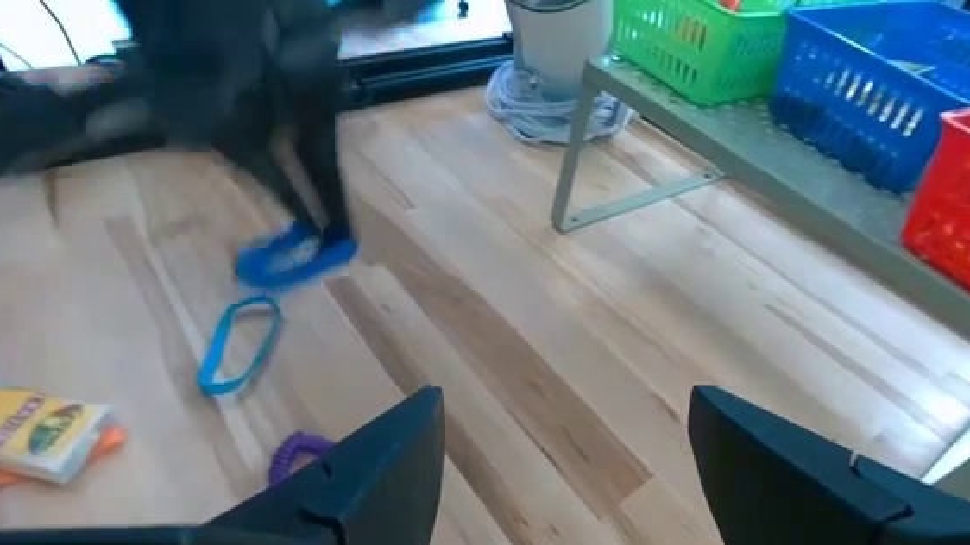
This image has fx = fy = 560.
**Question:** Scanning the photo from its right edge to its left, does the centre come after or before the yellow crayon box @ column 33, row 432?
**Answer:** before

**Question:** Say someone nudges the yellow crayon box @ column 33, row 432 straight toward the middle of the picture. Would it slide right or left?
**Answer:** right

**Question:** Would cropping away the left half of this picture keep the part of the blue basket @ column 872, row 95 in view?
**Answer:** yes

